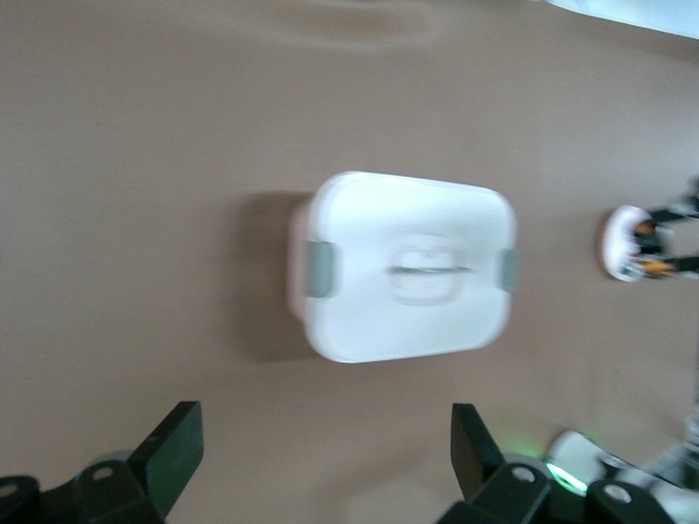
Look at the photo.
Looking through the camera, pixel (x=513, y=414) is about 923 millimeters away.
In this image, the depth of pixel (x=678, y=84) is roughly 1104 millimeters.
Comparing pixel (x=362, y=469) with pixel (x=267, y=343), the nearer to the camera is pixel (x=267, y=343).
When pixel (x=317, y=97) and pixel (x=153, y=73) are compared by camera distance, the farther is pixel (x=317, y=97).
